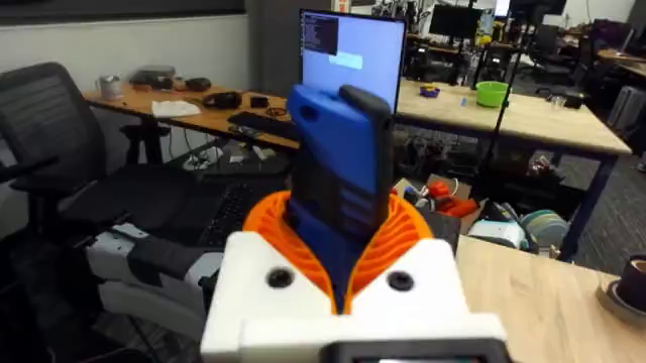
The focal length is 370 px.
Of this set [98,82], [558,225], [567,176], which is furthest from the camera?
[567,176]

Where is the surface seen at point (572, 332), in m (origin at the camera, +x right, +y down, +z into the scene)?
(0.442, 0.283, 0.665)

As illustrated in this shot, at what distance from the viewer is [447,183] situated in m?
1.308

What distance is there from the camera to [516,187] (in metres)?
2.233

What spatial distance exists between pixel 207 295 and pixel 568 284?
74.6 centimetres

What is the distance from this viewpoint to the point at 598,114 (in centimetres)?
522.1

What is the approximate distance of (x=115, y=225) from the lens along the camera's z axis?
505mm

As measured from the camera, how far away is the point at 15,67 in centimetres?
177.3

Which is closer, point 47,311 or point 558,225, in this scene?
point 558,225

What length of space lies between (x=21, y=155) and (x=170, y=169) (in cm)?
59.9

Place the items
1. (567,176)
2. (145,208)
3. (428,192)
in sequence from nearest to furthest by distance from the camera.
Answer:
(428,192)
(145,208)
(567,176)

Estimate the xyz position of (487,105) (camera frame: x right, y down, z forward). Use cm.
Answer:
(109.1, -48.3, 252.7)

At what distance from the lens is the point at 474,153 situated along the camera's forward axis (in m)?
2.996

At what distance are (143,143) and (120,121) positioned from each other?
10.00 inches

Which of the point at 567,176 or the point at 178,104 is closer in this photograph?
the point at 178,104

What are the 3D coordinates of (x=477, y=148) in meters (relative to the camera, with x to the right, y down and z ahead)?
(1.206, -0.218, 2.963)

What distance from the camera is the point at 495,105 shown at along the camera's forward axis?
2508 millimetres

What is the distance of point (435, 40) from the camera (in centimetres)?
529.8

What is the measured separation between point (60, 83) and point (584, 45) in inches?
254.98

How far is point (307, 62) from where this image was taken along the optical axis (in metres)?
1.763

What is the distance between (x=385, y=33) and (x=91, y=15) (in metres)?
1.690

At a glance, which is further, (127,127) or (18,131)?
(127,127)

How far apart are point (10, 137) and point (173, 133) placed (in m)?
1.424
